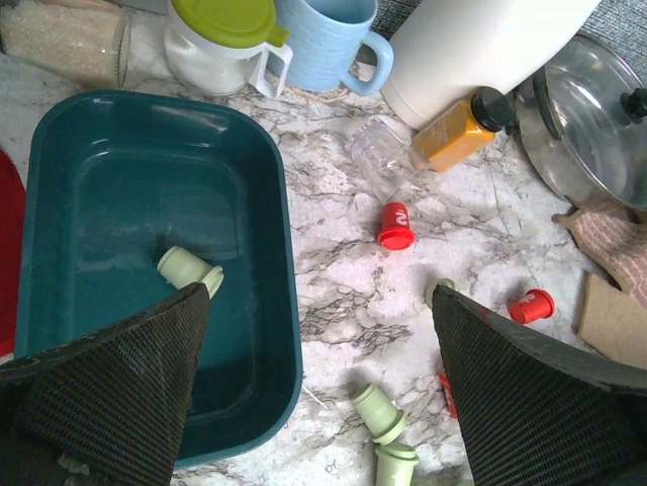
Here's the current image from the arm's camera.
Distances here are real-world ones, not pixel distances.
What's the length of the vector from the spot at (17, 132) to the spot at (366, 321)?
32.5 cm.
From the camera's point of view, which is nearer: the spot at (45, 263) or the spot at (253, 25)?
The spot at (45, 263).
The spot at (23, 310) to the spot at (45, 263), how far?
4.2 cm.
Depth to the spot at (23, 310), please.
21.2 cm.
Guess how far the spot at (59, 384) is from the lens.
6.7 cm.
From the viewpoint of this shot, is the spot at (366, 321) under 67 cm away? Return a boolean.
True
Assess if the spot at (397, 200) is at a larger distance from the camera than the spot at (17, 132). Return a boolean.
True
What is the Euclidean distance between the spot at (59, 384) and the spot at (397, 200)?
39.7 cm.
